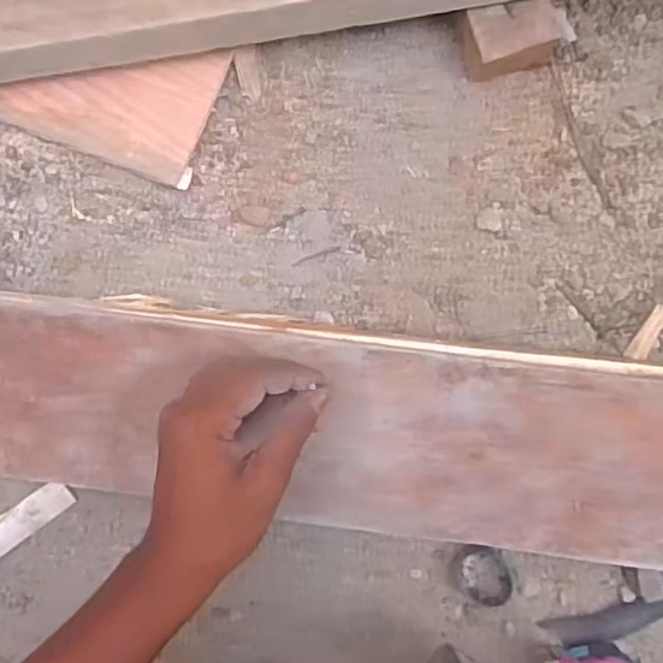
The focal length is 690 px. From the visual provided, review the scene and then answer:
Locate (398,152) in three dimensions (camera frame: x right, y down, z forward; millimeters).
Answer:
(49, -133, 505)

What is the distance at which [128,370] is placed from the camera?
0.45 metres

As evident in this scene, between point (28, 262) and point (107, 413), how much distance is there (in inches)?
5.30

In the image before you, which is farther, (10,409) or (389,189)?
(389,189)

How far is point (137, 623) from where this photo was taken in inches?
14.29

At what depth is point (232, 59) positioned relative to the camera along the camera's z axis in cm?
49.4

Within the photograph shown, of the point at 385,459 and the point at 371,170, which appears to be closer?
the point at 385,459

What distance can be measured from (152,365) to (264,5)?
24.9 centimetres

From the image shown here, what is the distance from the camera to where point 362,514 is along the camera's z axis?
0.47 m

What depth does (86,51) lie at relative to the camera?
441 millimetres

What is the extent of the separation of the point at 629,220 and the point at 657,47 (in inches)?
5.05

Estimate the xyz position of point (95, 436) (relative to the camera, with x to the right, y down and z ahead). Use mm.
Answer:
(-160, 70, 460)

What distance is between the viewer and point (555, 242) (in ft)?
1.65

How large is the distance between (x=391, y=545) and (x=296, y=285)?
19.6 cm

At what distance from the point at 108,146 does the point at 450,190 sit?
0.832ft

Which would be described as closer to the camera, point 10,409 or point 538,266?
point 10,409

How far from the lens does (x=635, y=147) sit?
1.647 ft

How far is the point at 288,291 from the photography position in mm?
504

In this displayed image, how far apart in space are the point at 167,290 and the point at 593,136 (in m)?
0.33

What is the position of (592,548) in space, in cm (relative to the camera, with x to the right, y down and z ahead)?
(16.4, 13.6, 46.8)

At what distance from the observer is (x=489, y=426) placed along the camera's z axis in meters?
0.46
